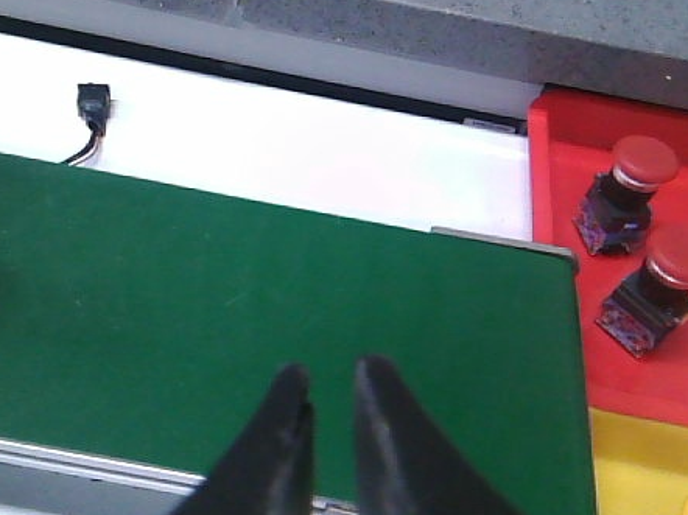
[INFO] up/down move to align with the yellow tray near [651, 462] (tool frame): 18.6 centimeters down.
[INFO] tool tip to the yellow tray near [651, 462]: 33.2 centimeters.
